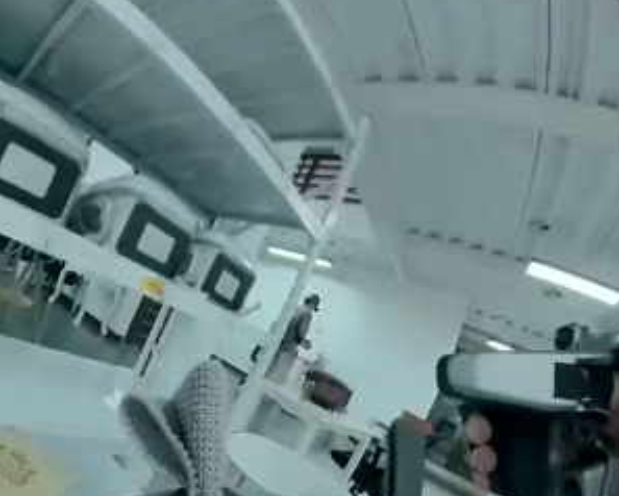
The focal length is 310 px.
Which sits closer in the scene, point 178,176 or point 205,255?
point 205,255

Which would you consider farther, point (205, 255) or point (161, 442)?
point (205, 255)

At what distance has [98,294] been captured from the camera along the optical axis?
10.481 feet

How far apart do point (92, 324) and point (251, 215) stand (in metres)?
3.162

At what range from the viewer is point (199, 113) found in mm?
761

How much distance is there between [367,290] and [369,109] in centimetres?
346.7

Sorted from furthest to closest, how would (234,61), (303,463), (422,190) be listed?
(422,190)
(234,61)
(303,463)

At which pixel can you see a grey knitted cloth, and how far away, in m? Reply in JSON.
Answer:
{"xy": [194, 432], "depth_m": 0.078}

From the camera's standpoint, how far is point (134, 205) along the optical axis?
723 millimetres

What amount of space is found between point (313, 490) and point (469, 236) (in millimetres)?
3655

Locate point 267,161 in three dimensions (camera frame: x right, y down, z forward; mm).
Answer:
(-106, -239, 894)

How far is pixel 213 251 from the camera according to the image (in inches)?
38.57

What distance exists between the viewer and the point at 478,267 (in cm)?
392.0

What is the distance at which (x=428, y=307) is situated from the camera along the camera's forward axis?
5.157m

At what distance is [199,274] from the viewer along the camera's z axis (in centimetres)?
94.1

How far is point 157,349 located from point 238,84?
122.9 cm

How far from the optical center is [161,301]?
0.633 m

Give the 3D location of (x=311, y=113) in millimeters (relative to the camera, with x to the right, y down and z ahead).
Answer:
(25, -530, 1298)
